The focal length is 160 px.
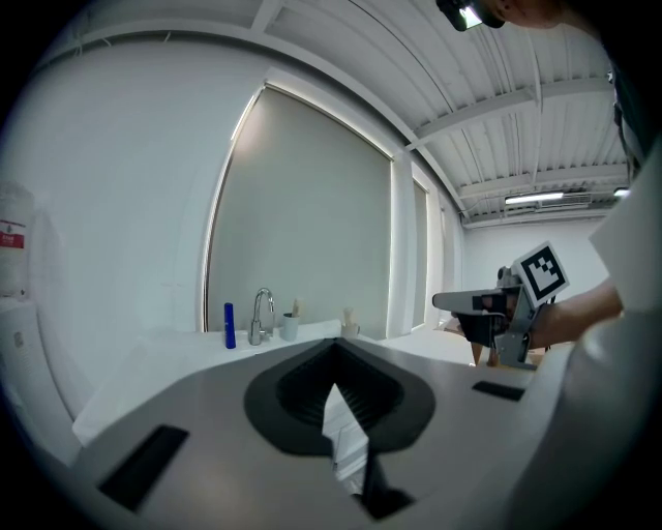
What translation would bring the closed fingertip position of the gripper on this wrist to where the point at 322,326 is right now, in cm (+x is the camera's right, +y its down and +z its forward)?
(-6.1, 29.4, 73.4)

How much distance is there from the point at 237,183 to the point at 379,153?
1.48 metres

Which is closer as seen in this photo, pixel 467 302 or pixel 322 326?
pixel 467 302

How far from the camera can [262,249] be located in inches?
31.52

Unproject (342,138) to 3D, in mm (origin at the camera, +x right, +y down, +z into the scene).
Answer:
(100, -1126, 1157)

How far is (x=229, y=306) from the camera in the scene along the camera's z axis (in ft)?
1.63

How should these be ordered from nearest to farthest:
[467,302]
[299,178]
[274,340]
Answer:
[467,302] < [274,340] < [299,178]

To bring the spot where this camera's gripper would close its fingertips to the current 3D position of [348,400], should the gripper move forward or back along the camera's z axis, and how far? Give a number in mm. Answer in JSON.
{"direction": "back", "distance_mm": 24}

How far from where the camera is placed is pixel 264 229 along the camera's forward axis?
806 mm

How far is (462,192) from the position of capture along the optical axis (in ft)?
7.25

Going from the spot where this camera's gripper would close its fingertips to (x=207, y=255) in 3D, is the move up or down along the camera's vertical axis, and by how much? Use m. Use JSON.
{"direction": "up", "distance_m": 0.101}

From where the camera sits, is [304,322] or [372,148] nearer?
[304,322]

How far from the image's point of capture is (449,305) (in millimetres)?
191

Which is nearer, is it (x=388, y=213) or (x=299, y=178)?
(x=299, y=178)

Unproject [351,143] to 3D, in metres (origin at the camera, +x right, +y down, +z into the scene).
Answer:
(0.179, -1.116, 1.211)

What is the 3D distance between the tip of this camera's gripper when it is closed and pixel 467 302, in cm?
19.3

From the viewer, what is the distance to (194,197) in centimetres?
48.2

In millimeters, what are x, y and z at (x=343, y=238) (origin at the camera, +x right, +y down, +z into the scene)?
(91, -195, 1130)

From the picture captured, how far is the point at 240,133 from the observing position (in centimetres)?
69.1

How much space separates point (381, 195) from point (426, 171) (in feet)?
3.58

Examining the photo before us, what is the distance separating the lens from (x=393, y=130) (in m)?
1.37

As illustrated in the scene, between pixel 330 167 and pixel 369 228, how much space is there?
0.59 meters

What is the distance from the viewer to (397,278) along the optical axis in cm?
141.7

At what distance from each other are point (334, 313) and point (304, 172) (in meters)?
0.99

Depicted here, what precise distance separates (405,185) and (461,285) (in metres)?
2.75

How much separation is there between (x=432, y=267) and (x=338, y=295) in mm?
1670

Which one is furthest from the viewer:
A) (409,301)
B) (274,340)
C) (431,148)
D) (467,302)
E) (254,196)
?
(431,148)
